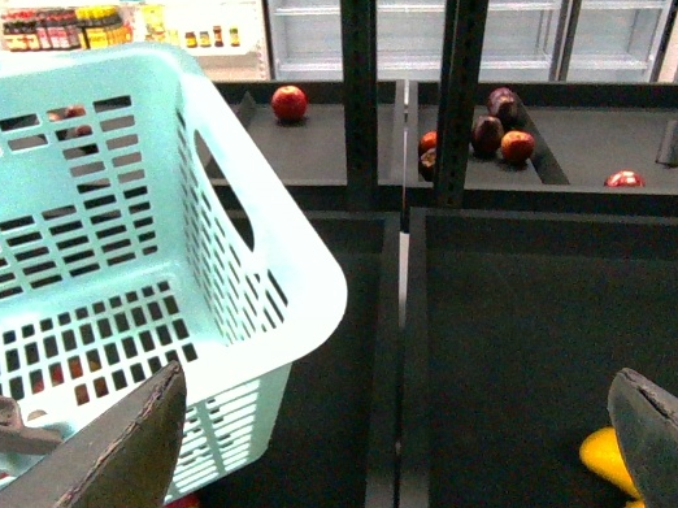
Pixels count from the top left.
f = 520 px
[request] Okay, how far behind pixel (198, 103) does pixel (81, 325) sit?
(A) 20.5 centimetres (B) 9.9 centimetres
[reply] B
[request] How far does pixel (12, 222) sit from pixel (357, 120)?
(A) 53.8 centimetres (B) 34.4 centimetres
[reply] A
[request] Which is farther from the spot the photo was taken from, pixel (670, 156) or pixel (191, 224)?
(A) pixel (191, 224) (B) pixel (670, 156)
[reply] B
